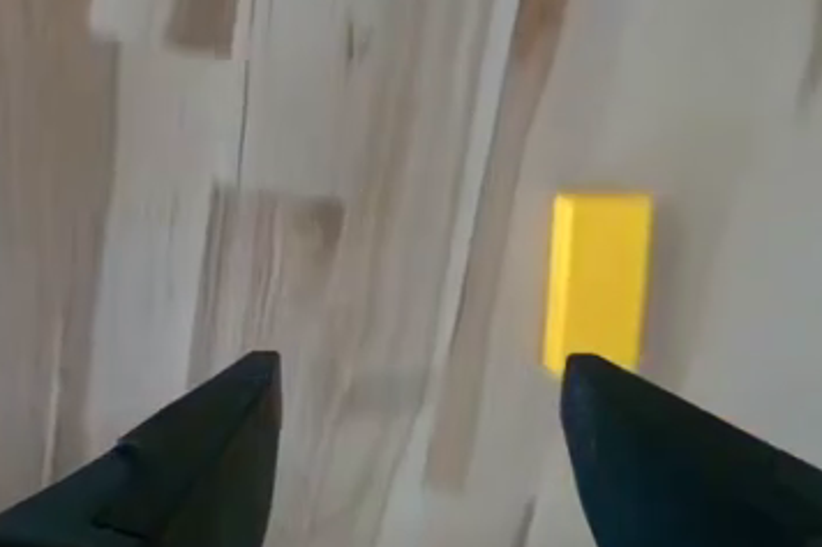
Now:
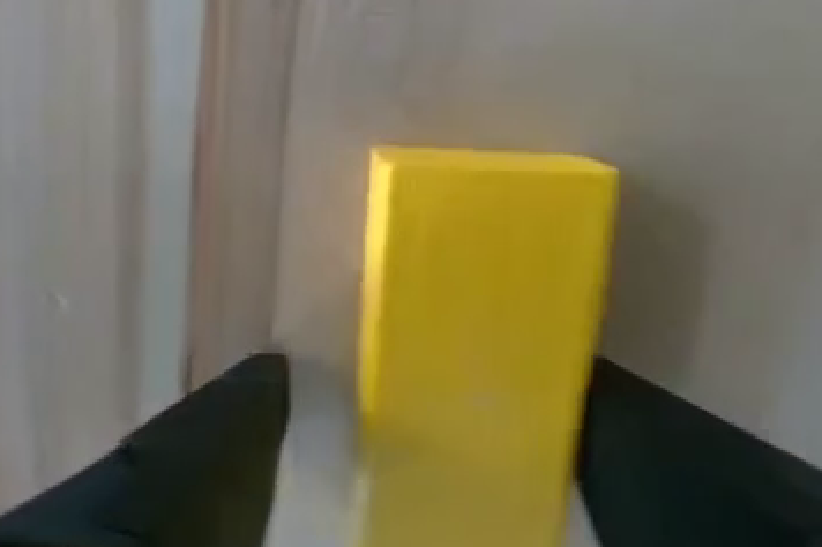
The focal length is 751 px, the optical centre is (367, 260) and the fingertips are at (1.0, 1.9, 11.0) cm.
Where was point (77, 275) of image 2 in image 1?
[426, 245]
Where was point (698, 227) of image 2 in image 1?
[681, 229]
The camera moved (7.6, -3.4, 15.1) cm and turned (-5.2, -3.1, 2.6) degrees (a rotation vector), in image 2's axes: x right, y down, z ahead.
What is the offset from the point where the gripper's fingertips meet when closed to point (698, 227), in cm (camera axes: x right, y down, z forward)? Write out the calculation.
Match in image 1: (681, 229)
Lens distortion: small
Corrected for the turn = (681, 229) rotated by (5.2, 3.1, -2.6) degrees = (730, 143)
Disparity in y = 143 - 227 = -84 px
Pixels from centre = 143 - 260 = -117 px
Depth = (focal length * move down - pixels from centre * move ahead) / disparity = (751 * (-3.4) - (-117) * 15.1) / (-84) = (-2553.4 - (-1766.7)) / (-84) = -786.7 / (-84) = 9.4 cm
Right of the camera = (x - centre x) * depth / focal length = (698 - 367) * 9.4 / 751 = 4.1 cm
Down from the camera = (y - centre y) * depth / focal length = (227 - 260) * 9.4 / 751 = -0.4 cm
From the fingertips = (right, down, depth) - fingertips = (4.1, -0.4, 9.4) - (1.0, 1.9, 11.0) = (3.1, -2.3, -1.6) cm
Between the fingers? no
